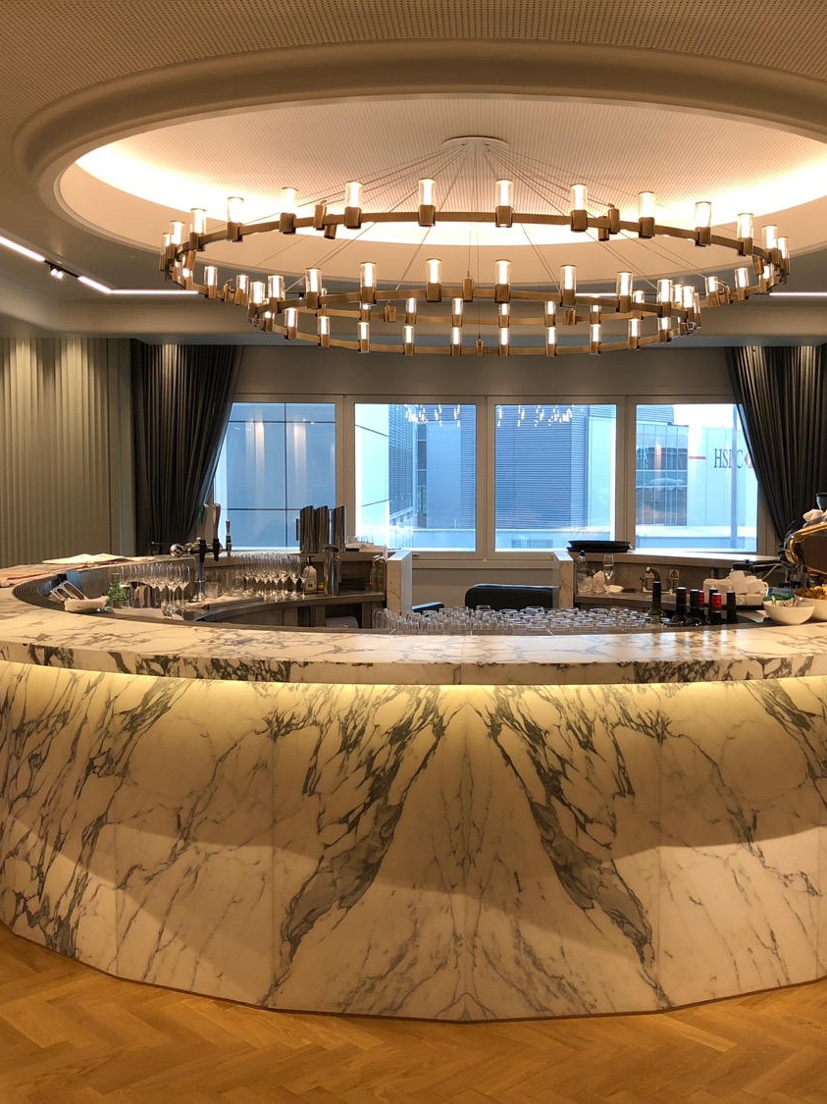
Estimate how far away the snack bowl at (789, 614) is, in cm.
398.0
